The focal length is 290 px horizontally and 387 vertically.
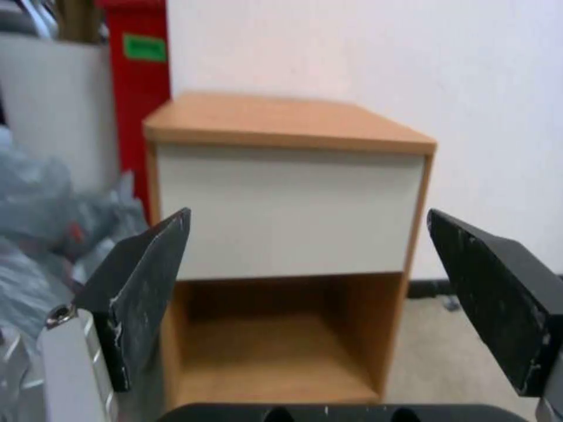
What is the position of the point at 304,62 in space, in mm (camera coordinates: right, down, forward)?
(51, -262, 664)

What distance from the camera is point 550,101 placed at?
786 mm

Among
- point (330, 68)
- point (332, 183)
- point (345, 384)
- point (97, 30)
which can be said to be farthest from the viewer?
point (97, 30)

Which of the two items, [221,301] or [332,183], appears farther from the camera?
[221,301]

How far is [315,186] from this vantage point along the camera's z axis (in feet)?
1.288

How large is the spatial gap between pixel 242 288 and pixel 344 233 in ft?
1.371

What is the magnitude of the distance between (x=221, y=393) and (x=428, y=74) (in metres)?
0.724

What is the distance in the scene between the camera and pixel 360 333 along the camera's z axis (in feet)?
2.076

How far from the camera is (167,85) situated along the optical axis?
0.755 metres

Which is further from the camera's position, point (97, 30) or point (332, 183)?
point (97, 30)

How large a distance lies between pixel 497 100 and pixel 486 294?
2.902 feet

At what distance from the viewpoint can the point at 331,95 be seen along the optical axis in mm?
694

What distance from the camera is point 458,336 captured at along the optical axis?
0.815 meters

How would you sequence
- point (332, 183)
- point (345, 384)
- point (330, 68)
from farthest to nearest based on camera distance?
point (330, 68) > point (345, 384) > point (332, 183)

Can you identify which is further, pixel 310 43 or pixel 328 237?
pixel 310 43

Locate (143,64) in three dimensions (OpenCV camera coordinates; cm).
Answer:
(-36.4, -29.1, 74.5)

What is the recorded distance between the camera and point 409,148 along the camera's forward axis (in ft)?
1.256

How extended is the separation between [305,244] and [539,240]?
3.162ft

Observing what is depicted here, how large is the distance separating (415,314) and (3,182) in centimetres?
109.0

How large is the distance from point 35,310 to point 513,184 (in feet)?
3.830

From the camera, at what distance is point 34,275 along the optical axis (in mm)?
448

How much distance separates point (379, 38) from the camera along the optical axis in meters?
0.672

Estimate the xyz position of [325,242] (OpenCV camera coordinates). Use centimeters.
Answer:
(6.4, 3.3, 42.5)
